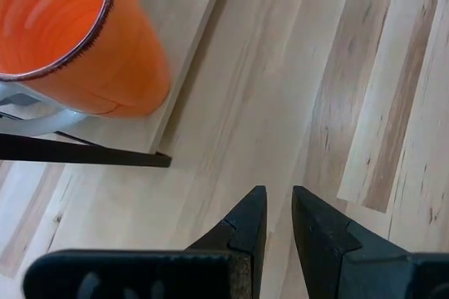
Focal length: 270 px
Question: A gripper starting at the camera moves straight at a fixed speed. Which of the wooden strip near (7, 265) or the orange mug near (77, 53) takes less time to reach?
Answer: the orange mug

Question: Reading this photo left to right like a line of text, which comes first, the orange mug near (77, 53) or the wooden strip near (7, 265)?
Answer: the wooden strip

Question: If someone pokes the right side of the orange mug near (77, 53) from the camera's perspective, does it slide farther or closer with respect to the wooden strip near (7, 265)?
Answer: closer

Question: Going from the bottom of the image toward the top, which do you get to later: the handle near (41, 125) or the orange mug near (77, 53)?
Answer: the orange mug

